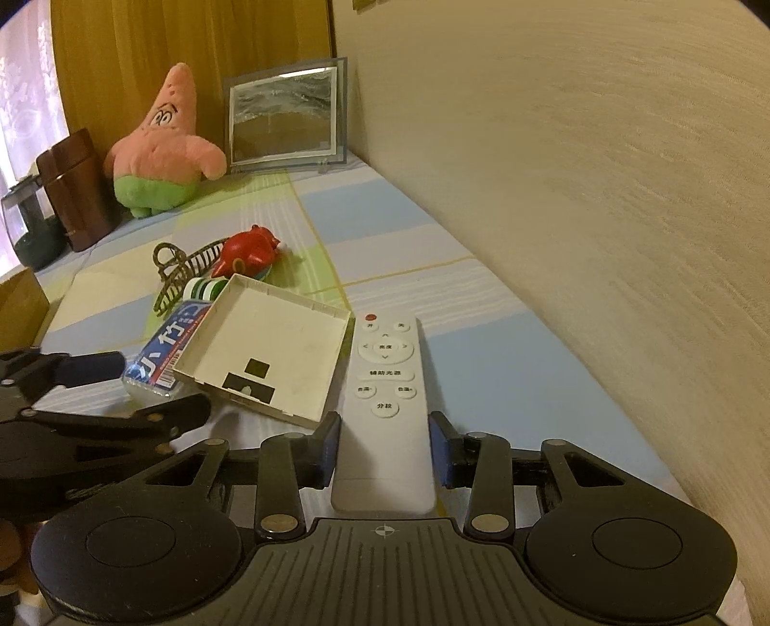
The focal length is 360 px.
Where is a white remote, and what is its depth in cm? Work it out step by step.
Location: (385, 380)
Edges: (340, 412), (429, 412)
Apparent size = 429 − 340 = 89 px
Real size ≈ 3.5 cm
Distance = focal length × real size / apparent size = 360 × 3.5 / 89 = 14.2 cm
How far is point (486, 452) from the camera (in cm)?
8.6
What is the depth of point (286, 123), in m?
0.474
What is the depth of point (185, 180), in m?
0.440
